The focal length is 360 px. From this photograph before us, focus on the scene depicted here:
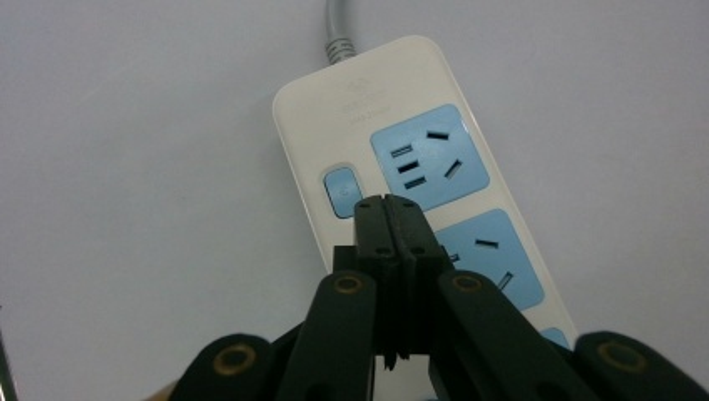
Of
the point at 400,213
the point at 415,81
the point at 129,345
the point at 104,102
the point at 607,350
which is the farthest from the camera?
the point at 104,102

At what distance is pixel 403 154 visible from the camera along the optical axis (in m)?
0.13

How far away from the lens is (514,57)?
0.551 ft

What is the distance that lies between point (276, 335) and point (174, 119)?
11.5cm

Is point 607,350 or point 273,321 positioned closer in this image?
point 607,350

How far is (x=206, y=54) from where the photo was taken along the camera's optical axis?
183 mm

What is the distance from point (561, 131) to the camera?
160 mm

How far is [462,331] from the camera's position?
60 millimetres

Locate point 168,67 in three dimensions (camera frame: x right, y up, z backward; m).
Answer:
(-0.095, 0.068, -0.184)

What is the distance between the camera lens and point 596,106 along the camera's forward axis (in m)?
0.16

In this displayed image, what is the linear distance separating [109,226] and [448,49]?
0.598ft

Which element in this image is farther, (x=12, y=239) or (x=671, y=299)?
(x=12, y=239)

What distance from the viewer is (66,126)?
0.603 ft

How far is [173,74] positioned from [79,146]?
0.194 ft

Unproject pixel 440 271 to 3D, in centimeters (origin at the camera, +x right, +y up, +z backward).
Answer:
(1.8, -1.5, -7.8)

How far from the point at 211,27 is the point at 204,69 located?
0.93 inches

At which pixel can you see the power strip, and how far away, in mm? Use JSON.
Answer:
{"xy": [418, 176], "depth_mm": 131}

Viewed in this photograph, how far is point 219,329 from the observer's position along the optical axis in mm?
158
